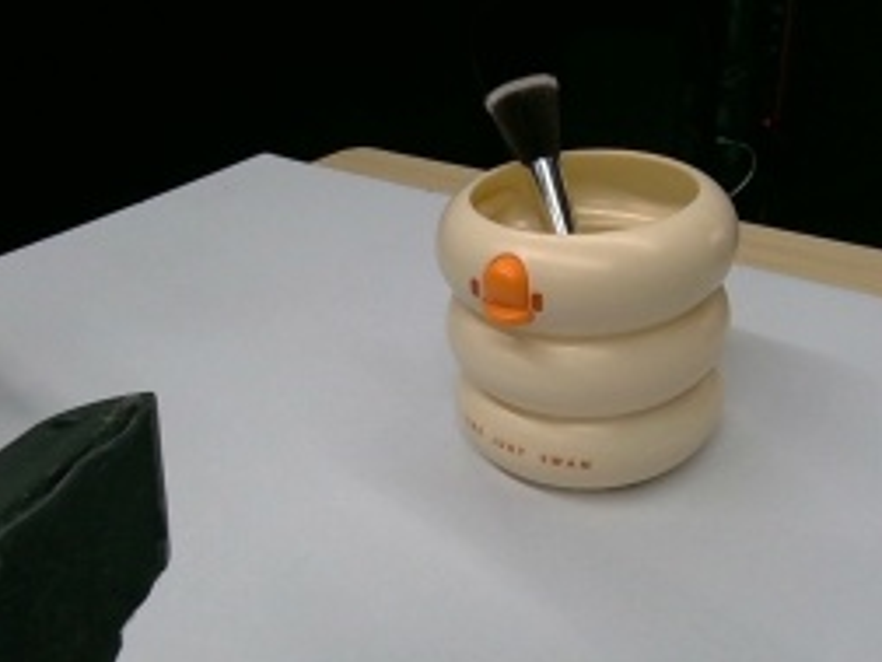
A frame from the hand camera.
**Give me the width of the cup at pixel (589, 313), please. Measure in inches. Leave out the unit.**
3.7

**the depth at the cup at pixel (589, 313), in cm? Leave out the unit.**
23.0

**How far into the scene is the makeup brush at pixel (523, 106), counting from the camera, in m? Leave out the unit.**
0.276

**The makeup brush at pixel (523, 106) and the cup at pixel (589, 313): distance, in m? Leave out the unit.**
0.092

